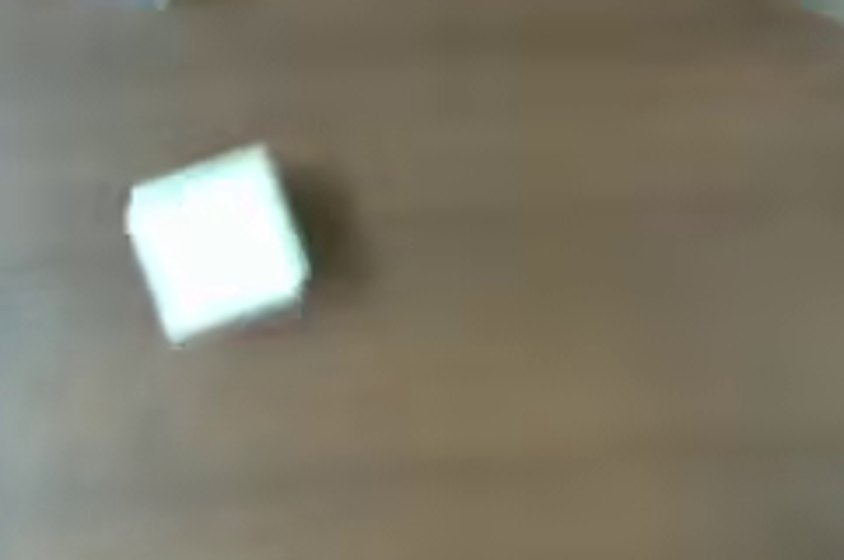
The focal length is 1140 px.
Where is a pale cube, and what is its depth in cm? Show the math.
Pixel: (208, 218)
Edges: (192, 170), (244, 319)
Apparent size = √((244 - 192)² + (319 - 170)²) = 158 px
Physical size ≈ 3.5 cm
Distance from the camera = focal length × physical size / apparent size = 1140 × 3.5 / 158 = 25.3 cm
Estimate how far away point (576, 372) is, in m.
0.291
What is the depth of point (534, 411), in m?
0.290
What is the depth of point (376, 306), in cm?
28.3
